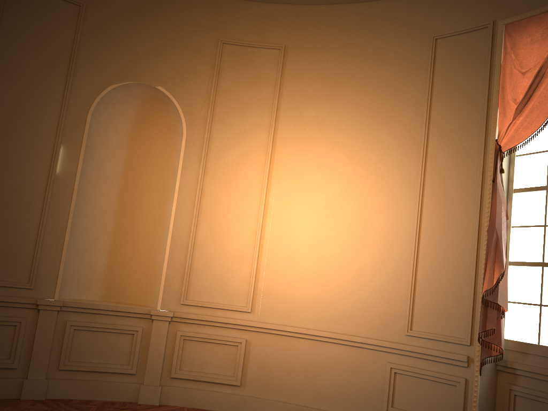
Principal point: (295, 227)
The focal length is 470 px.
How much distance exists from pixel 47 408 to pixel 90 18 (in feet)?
12.1

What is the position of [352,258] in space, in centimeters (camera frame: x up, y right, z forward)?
(-30, 54, 454)

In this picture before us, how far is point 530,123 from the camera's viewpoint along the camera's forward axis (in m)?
3.80

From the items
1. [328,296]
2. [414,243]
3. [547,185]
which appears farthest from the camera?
[328,296]

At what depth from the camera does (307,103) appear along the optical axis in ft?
16.1

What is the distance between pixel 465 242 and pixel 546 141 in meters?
1.05

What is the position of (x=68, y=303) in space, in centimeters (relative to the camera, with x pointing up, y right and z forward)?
(-71, -213, 443)

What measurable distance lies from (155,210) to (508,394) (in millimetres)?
3786

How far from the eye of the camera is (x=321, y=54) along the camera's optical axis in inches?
196

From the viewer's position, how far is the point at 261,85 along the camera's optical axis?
16.4ft

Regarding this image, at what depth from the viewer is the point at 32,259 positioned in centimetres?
436

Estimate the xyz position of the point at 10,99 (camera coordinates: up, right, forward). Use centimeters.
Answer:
(117, -259, 432)

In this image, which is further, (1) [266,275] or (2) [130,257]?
(2) [130,257]

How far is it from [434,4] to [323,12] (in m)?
1.15

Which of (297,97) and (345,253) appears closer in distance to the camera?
(345,253)

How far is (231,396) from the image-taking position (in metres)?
4.58

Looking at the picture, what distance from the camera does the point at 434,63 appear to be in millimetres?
4467

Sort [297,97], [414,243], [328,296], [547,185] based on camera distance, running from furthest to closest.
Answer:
[297,97] > [328,296] > [414,243] > [547,185]

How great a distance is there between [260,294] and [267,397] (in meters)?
0.99

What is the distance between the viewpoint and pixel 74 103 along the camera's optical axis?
4599 mm

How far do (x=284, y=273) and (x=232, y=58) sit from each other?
2.35 m

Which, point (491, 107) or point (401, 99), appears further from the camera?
point (401, 99)

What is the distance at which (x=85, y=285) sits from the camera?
192 inches
